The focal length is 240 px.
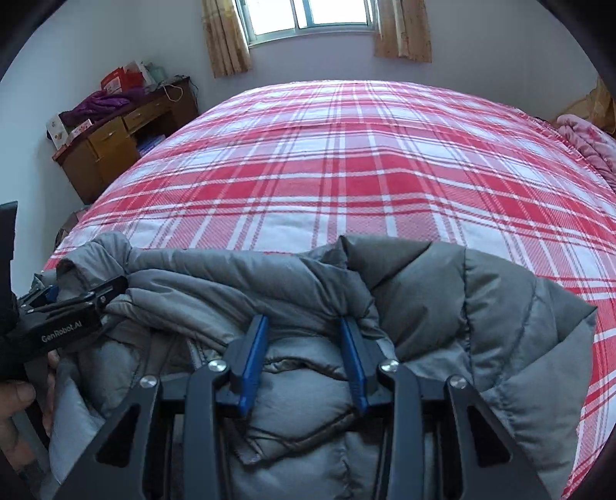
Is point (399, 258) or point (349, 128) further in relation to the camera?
point (349, 128)

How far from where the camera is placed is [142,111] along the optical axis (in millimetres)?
1101

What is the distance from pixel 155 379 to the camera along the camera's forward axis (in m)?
0.067

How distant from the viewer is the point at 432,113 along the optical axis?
364 millimetres

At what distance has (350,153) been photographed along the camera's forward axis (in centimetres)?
25.0

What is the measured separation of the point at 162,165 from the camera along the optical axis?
0.347 metres

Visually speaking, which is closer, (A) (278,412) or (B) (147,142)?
(A) (278,412)

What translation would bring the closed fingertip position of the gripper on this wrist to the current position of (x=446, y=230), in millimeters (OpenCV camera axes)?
(110, -61, 25)

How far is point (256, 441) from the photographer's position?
77 mm

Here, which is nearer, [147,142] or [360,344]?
[360,344]

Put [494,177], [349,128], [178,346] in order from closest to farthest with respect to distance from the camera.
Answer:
1. [178,346]
2. [494,177]
3. [349,128]

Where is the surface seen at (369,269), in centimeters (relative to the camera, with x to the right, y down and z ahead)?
(3.7, 0.3, 12.1)

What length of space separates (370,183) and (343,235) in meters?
0.103

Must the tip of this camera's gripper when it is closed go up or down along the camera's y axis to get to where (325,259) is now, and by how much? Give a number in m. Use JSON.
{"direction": "up", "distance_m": 0.039}

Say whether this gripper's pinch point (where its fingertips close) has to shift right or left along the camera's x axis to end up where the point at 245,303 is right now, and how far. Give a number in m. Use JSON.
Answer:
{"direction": "left", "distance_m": 0.028}

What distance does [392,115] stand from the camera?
1.139ft

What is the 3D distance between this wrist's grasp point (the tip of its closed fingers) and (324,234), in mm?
72

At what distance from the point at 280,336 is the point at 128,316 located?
0.095 m

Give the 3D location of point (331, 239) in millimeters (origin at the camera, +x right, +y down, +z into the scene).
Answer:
(23, -17, 164)

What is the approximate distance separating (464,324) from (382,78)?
182.7 cm

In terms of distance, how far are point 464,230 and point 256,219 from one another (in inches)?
6.63

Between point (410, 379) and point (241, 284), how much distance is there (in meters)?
0.091

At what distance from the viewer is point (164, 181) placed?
291 mm

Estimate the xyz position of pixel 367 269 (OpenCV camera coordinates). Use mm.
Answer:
(36, 3, 122)

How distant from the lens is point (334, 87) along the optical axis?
612mm

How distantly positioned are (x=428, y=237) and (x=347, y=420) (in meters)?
0.131

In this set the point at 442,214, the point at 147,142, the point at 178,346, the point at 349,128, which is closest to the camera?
the point at 178,346
